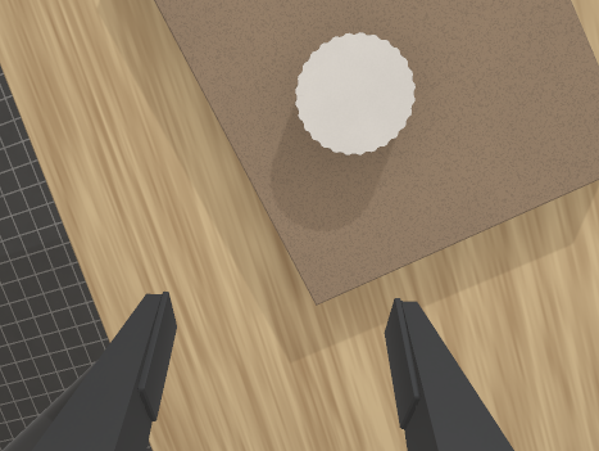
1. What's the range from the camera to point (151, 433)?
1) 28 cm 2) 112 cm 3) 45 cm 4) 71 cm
1) 28 cm
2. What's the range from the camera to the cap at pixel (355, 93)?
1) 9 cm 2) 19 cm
2) 19 cm
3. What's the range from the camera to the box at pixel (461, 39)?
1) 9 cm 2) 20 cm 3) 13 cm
2) 20 cm
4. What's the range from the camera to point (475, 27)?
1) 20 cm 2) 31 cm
1) 20 cm
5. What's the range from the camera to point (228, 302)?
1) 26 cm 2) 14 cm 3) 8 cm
1) 26 cm
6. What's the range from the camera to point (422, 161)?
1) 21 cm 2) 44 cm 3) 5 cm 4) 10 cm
1) 21 cm
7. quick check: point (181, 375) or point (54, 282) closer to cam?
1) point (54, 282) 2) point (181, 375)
2) point (181, 375)
